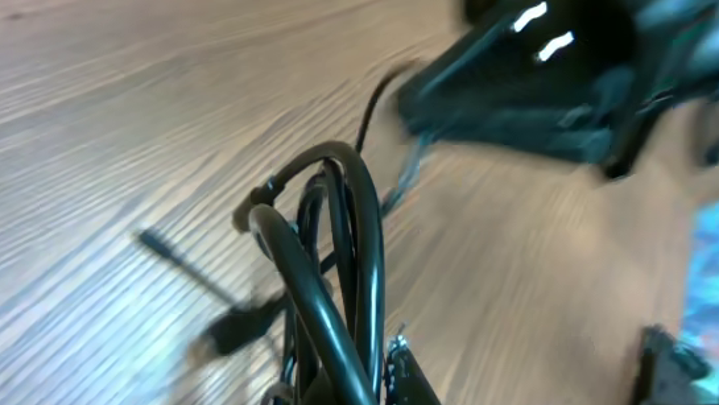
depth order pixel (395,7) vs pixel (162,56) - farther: pixel (395,7)
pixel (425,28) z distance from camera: 62.6 cm
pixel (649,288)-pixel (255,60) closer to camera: pixel (255,60)
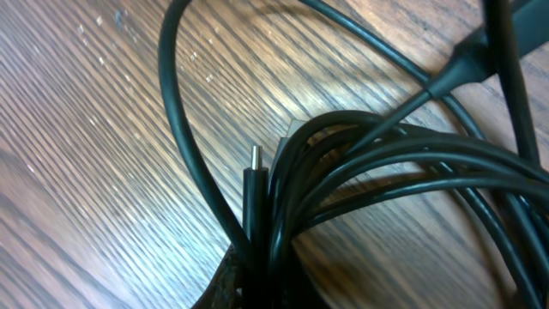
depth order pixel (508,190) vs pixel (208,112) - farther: pixel (208,112)
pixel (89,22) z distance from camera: 13.3 cm
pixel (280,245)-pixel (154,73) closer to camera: pixel (280,245)
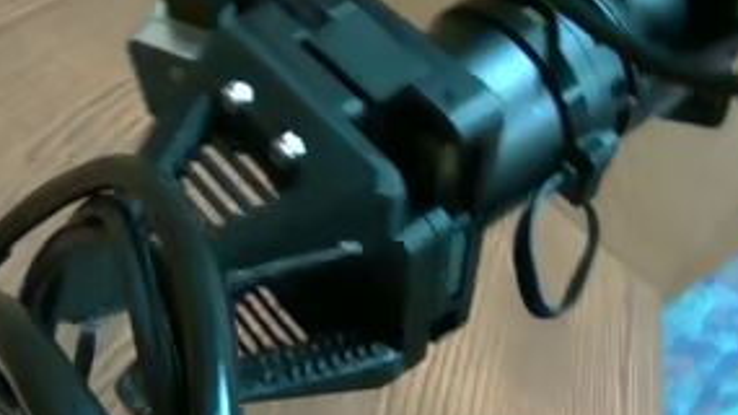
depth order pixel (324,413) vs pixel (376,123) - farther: pixel (324,413)
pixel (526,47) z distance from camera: 22.3 cm
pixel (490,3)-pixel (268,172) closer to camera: pixel (268,172)
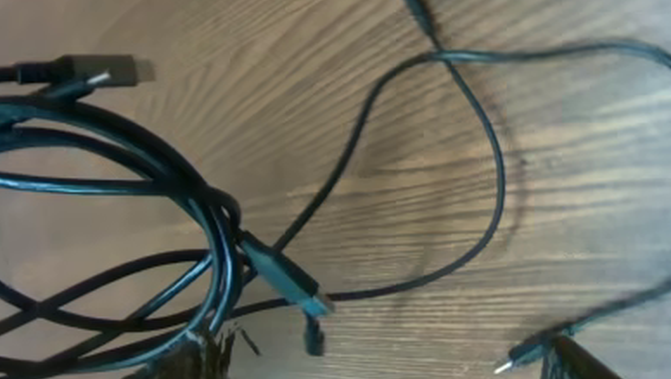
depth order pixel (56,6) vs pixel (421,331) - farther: pixel (56,6)
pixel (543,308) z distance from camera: 30.1 cm
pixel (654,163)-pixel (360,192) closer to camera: pixel (654,163)
